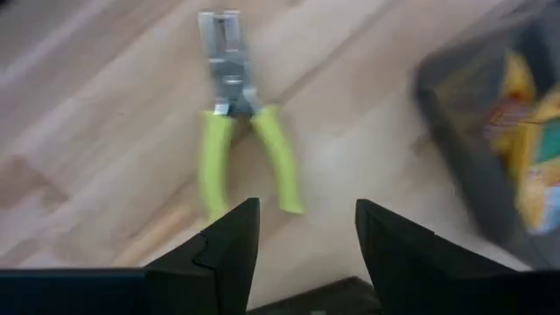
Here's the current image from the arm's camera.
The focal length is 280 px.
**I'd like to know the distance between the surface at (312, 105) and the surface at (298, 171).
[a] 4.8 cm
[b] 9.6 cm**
a

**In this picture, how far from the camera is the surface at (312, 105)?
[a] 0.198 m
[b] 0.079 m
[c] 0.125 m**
a

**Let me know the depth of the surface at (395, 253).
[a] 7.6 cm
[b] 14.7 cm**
a

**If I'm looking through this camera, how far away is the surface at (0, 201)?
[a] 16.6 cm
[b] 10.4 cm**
a

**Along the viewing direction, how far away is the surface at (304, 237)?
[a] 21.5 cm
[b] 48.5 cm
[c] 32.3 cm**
a

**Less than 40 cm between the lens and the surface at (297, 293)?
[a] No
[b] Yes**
b

